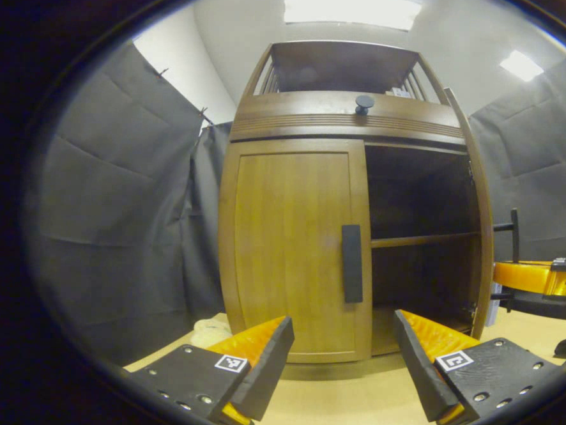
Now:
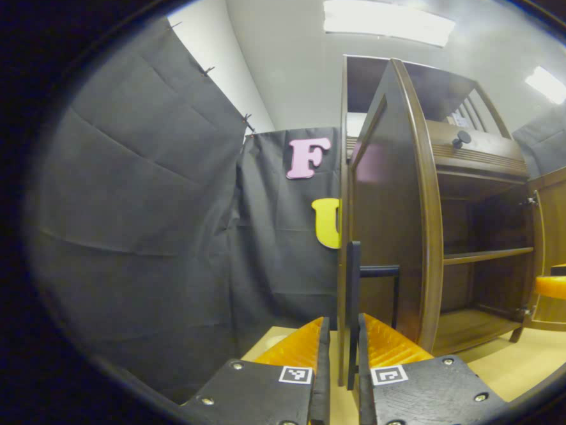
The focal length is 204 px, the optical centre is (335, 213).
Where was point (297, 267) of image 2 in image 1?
hidden
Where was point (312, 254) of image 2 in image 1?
hidden
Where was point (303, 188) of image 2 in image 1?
hidden
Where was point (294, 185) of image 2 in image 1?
hidden
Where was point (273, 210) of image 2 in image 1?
hidden
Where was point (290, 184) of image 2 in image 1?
hidden
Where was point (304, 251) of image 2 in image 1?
hidden
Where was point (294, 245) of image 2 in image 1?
hidden
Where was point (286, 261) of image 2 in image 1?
hidden
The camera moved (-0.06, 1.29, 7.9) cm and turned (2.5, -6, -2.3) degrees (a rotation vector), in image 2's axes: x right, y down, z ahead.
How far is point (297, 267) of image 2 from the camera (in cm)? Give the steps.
Match in image 1: hidden, so can't triangulate
Depth ≈ 80.1 cm
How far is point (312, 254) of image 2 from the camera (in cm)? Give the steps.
Match in image 1: hidden, so can't triangulate
Depth ≈ 81.5 cm
